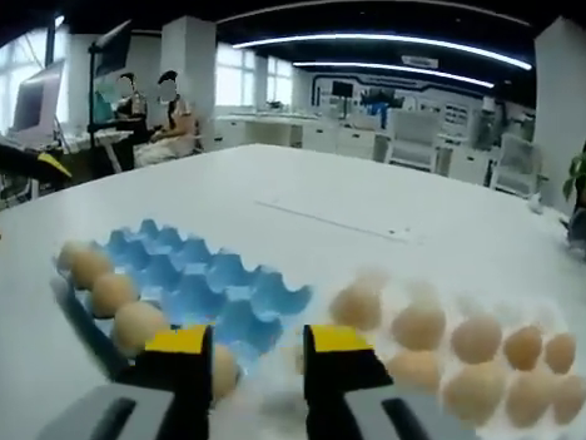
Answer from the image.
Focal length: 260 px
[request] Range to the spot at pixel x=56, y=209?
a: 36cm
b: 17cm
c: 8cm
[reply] a
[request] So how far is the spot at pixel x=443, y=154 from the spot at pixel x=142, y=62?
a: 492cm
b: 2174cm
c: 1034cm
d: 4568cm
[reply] a
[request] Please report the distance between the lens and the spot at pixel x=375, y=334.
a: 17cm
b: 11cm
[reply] a
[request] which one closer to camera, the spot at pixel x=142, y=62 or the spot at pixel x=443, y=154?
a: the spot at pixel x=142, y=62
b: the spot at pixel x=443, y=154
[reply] b
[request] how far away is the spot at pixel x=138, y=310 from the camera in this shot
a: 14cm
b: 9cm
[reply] a
